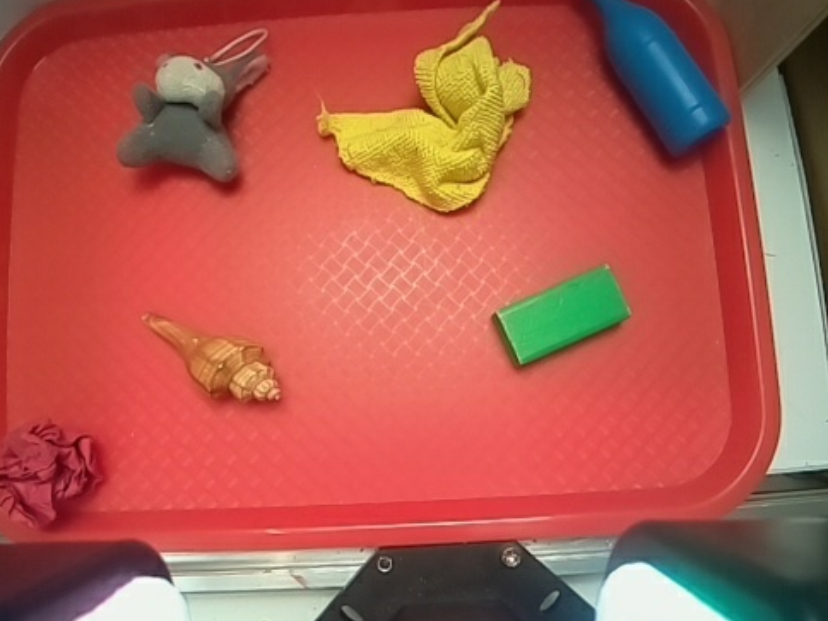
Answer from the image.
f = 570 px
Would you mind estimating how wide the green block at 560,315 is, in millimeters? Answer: about 30 millimeters
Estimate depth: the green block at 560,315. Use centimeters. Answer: about 28 centimeters
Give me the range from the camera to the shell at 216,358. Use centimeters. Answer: about 28 centimeters
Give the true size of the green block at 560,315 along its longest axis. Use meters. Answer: about 0.07 meters
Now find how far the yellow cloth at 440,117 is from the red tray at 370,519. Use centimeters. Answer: about 21 centimeters
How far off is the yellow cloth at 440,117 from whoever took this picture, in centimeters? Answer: about 30 centimeters
